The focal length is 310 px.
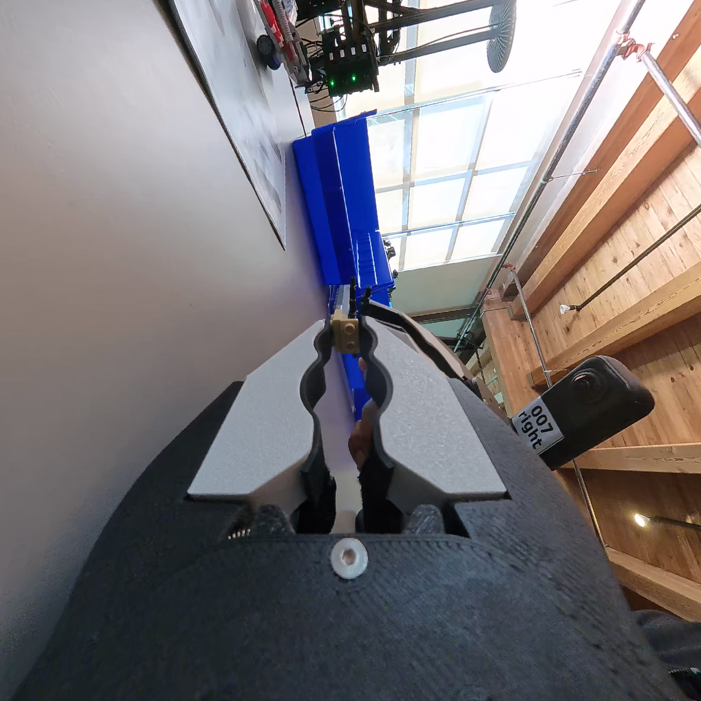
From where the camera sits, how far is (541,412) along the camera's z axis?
0.229 metres

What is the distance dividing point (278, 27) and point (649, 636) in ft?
2.026

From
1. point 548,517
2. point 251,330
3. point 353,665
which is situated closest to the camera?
point 353,665

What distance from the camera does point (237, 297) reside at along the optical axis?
160 mm

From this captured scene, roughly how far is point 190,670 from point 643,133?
3832 mm

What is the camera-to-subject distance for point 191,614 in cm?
4.4

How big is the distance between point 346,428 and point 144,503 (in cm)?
41.4

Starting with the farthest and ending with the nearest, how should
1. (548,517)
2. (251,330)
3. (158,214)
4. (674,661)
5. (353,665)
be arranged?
(674,661)
(251,330)
(158,214)
(548,517)
(353,665)

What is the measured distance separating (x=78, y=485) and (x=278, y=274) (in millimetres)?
194

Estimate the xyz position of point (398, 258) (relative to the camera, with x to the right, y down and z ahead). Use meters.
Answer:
(0.697, -1.345, 4.507)

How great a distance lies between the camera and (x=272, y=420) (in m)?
0.081

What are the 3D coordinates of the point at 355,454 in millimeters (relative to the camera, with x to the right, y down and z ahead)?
(4, 85, 248)

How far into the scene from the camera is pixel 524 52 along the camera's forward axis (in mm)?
2359

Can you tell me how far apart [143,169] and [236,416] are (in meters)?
0.090

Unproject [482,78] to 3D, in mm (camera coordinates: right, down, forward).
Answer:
(1067, -2199, 2499)

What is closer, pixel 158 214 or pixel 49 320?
pixel 49 320

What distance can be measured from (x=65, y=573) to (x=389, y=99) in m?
3.308

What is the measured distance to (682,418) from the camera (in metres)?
2.783

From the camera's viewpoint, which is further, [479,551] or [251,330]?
[251,330]

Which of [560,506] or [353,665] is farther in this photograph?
[560,506]

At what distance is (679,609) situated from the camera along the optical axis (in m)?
2.751

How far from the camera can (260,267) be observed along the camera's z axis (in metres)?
0.201

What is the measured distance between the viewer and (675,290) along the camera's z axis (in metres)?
2.389
